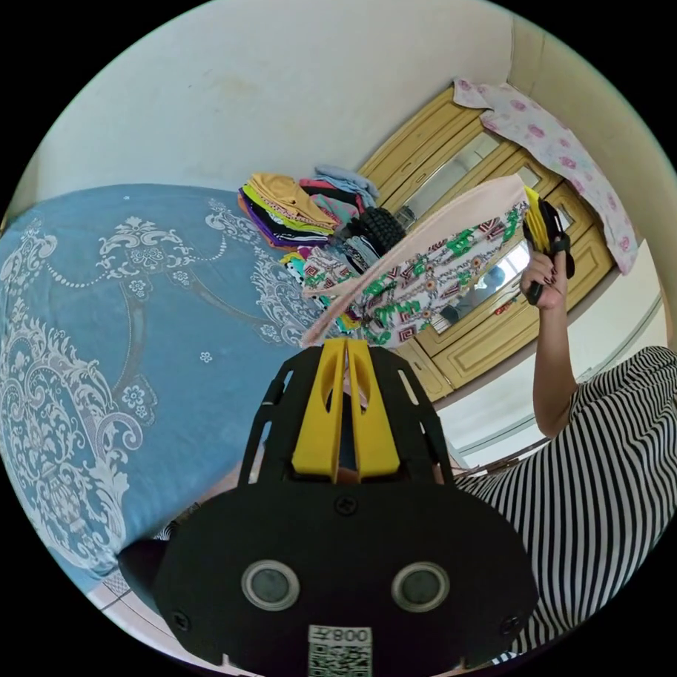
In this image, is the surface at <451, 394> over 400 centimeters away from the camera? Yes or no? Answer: No
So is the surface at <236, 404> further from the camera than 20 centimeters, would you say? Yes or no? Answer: Yes
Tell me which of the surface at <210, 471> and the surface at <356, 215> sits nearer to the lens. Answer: The surface at <210, 471>
